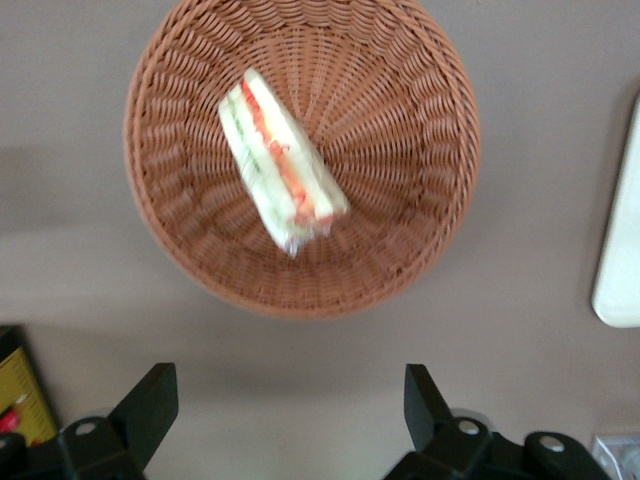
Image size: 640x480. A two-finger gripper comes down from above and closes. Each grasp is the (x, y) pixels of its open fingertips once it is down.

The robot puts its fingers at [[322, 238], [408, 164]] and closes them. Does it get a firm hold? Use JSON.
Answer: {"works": false, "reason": "slips"}

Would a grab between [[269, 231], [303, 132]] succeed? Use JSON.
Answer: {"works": false, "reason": "slips"}

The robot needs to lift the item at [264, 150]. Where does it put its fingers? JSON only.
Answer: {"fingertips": [[243, 213], [329, 154]]}

